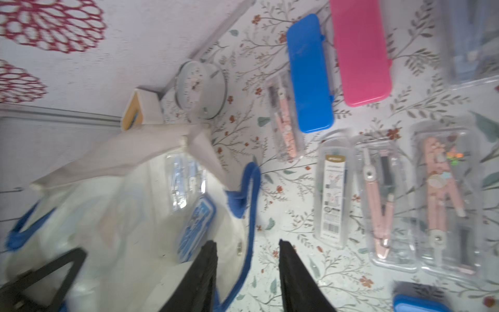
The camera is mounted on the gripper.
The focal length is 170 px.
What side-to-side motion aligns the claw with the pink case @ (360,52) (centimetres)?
Right: 14 centimetres.

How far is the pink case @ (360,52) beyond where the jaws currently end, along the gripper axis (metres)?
0.19 metres.

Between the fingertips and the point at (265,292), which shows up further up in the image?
The fingertips.

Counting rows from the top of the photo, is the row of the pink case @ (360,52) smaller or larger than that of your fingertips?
Smaller.

